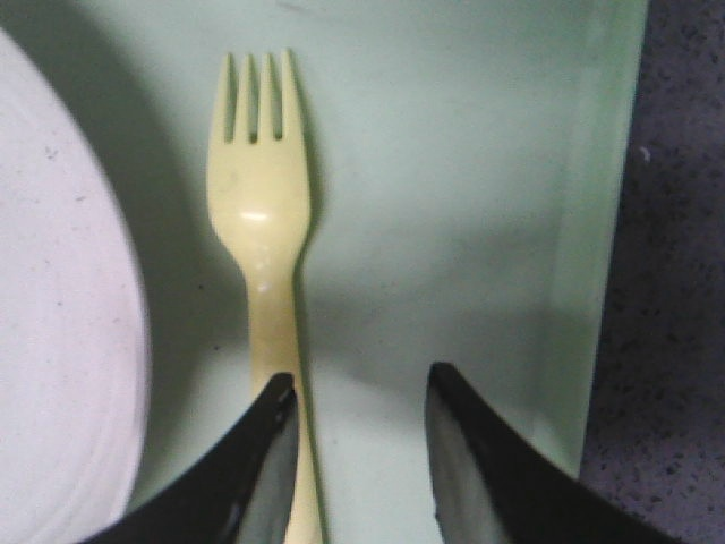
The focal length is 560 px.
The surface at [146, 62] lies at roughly 14.6 cm from the camera.
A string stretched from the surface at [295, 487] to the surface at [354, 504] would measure 6.2 cm.
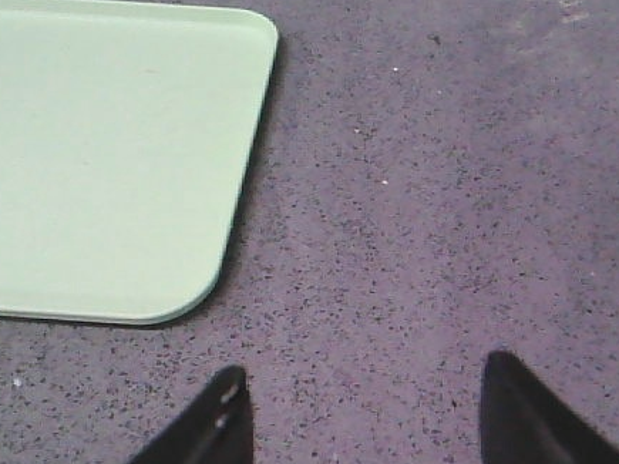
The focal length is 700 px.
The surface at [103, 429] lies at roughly 32.1 cm from the camera.
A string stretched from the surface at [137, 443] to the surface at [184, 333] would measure 5.6 cm.
